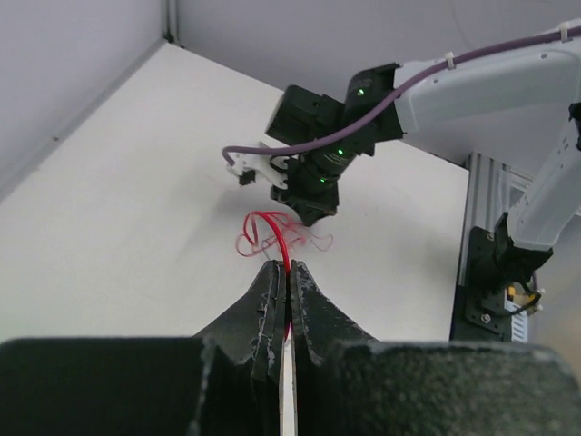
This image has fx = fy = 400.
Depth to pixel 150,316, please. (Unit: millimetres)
Around 534 mm

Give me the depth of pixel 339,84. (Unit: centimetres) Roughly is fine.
Around 82 cm

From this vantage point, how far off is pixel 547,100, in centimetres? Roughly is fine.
Around 36 cm

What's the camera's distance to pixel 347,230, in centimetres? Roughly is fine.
Around 68 cm

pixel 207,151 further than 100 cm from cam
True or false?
False

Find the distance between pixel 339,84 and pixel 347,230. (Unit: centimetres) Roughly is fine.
Around 33 cm

